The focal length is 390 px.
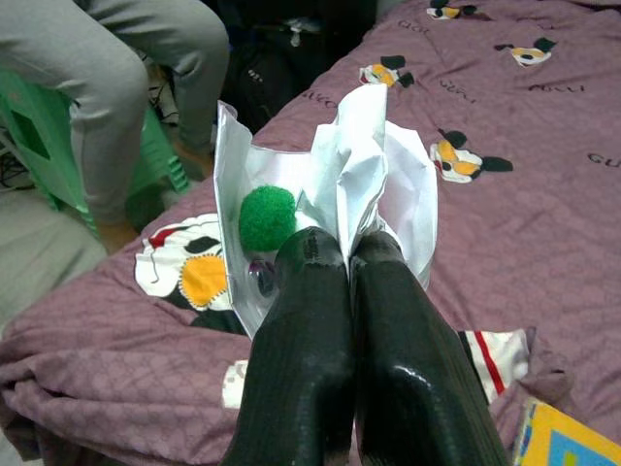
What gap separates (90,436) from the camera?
13.75 inches

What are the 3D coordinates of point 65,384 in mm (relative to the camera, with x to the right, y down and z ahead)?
(-229, 147, 373)

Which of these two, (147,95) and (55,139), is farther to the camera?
(55,139)

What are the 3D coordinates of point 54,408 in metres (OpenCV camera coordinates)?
(-0.231, 0.163, 0.361)

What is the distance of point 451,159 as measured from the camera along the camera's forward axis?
64.5cm

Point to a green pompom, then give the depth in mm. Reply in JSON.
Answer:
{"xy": [267, 216], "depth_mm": 105}

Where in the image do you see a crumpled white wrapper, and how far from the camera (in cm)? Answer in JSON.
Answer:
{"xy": [374, 165], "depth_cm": 8.6}

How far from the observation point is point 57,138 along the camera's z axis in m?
0.948

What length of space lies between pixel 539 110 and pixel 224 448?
2.520 feet

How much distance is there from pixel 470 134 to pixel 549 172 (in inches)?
5.78

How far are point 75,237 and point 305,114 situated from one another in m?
0.817

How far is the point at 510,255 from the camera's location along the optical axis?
495 mm

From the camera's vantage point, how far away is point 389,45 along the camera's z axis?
0.966 metres

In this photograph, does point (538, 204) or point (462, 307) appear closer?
point (462, 307)

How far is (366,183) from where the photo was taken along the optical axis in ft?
0.286

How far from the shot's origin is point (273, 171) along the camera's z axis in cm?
12.3

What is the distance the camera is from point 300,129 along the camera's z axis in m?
0.733

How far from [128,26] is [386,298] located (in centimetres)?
101.4

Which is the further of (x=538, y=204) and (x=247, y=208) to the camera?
(x=538, y=204)
